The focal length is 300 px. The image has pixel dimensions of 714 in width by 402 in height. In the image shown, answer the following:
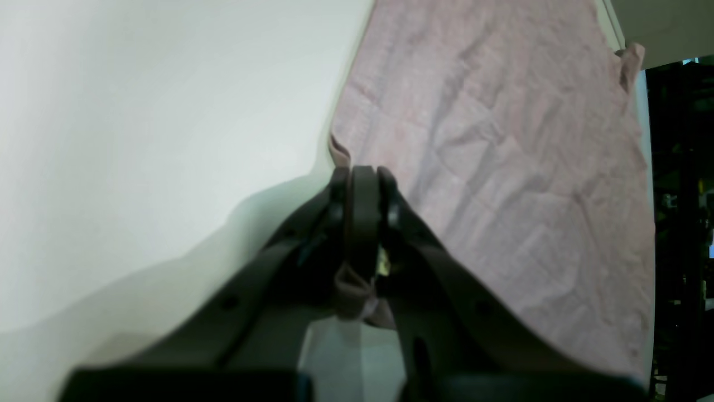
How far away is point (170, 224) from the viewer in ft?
0.312

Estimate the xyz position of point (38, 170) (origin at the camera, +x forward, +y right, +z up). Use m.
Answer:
(0.076, -0.083, 0.009)

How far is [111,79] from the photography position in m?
0.085

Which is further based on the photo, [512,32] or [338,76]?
[512,32]

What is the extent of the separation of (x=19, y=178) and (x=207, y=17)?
0.230ft

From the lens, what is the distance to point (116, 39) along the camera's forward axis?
85 mm

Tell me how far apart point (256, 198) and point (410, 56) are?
0.114 metres

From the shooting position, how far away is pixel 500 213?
22.2 cm

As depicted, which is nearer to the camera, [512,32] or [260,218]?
[260,218]

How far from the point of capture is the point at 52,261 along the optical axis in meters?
0.078

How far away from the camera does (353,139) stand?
0.140 m

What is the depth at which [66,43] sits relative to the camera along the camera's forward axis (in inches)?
3.09

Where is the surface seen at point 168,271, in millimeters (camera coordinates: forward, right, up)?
(95, -61, -21)

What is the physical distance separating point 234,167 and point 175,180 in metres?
0.018

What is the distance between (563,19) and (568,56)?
3.6 centimetres

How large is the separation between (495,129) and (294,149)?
0.161 metres

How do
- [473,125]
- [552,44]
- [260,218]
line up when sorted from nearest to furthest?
[260,218] < [473,125] < [552,44]

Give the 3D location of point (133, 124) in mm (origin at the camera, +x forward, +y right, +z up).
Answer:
(88, -68, 24)

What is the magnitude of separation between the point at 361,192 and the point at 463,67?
143 millimetres

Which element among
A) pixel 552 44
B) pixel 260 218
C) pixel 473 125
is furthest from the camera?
pixel 552 44

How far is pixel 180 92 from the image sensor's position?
0.313ft

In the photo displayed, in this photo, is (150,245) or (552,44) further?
(552,44)

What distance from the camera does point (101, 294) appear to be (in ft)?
0.279
